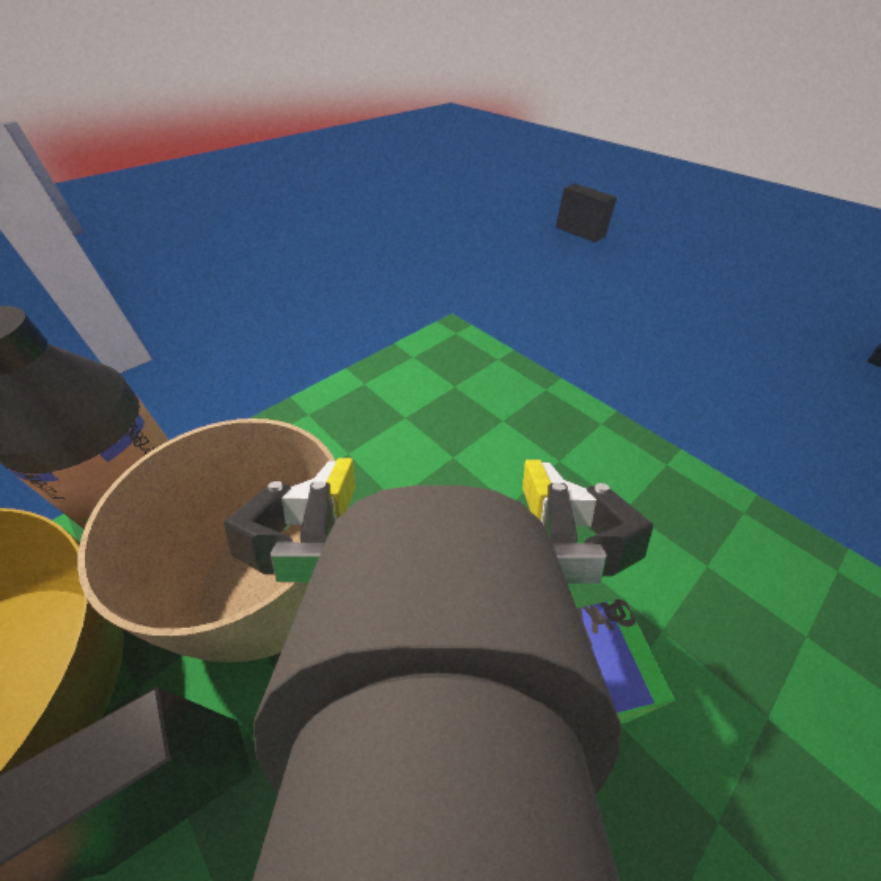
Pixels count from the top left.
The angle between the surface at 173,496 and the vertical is 4°.
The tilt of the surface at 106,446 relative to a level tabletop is 89°.
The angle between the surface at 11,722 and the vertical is 90°.
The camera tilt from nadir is 41°.
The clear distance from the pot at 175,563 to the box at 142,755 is 1.4 cm.
